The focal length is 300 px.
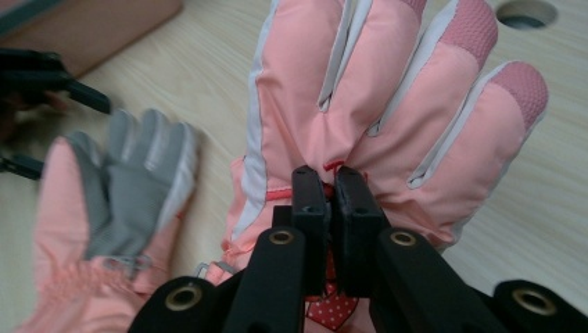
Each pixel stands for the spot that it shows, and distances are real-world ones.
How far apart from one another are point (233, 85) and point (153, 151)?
10.3cm

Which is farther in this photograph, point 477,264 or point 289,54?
point 477,264

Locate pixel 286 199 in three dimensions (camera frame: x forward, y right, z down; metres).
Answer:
(0.110, -0.003, 0.012)

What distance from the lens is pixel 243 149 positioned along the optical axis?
0.260m

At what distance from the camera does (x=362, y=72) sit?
9.1 centimetres

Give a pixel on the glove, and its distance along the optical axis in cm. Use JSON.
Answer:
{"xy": [388, 97], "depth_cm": 9.5}

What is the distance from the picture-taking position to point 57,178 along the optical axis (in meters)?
0.223

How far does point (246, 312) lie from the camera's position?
0.157 feet

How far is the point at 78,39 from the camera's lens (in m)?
0.341

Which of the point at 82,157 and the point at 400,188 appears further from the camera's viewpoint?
the point at 82,157

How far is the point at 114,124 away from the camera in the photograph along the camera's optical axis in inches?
10.76

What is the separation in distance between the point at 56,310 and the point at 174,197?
9.8 cm

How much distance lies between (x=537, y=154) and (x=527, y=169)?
0.015 meters

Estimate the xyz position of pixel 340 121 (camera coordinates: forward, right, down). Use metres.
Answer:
(0.094, 0.015, -0.014)

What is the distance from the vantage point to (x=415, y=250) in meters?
0.063

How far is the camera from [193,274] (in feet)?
0.695

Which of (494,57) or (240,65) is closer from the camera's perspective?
(494,57)

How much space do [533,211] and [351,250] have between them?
17.9 cm
